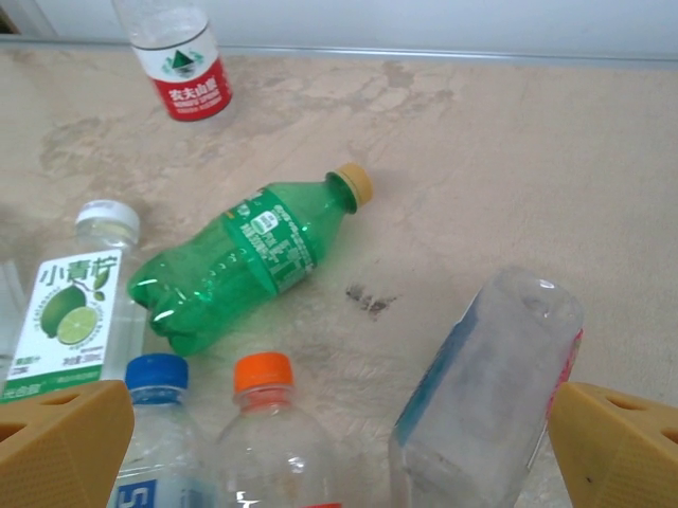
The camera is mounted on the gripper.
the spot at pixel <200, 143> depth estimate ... 37 centimeters
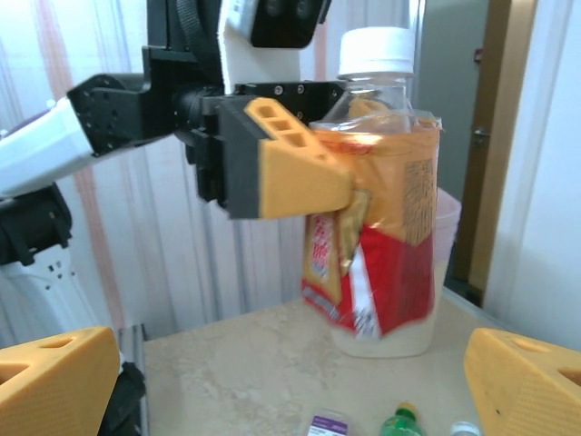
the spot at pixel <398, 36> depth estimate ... 15 centimeters
